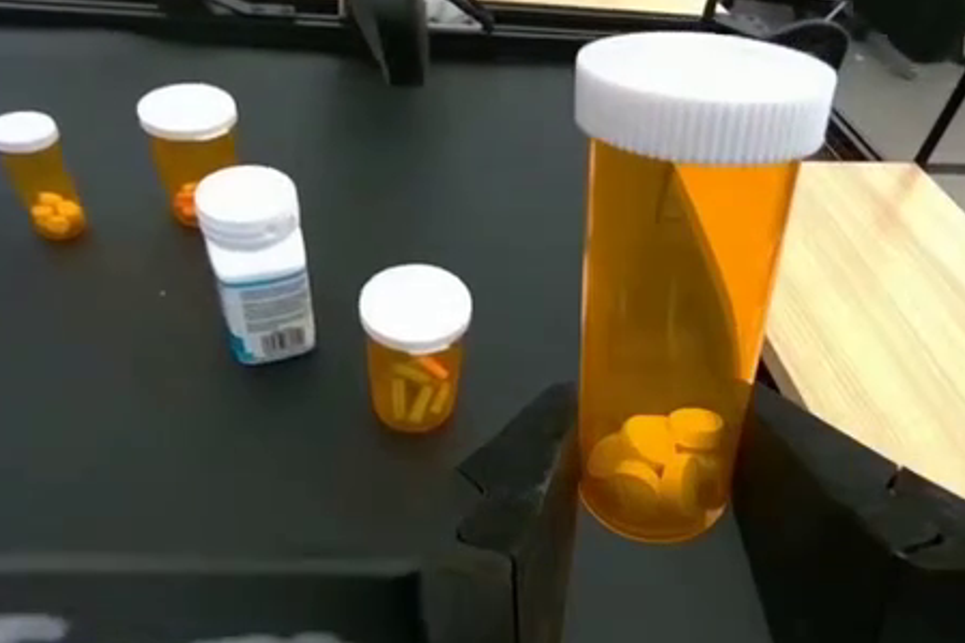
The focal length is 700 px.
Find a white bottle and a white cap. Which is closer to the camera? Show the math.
White bottle: at (246, 194), depth ≈ 29.1 cm
White cap: at (714, 99), depth ≈ 6.3 cm
Depths: 6.3 < 29.1
Closer to the camera: white cap
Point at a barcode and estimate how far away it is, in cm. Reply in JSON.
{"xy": [280, 340], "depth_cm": 32.3}
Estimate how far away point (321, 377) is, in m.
0.331
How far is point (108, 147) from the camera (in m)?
0.424
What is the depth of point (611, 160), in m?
0.071
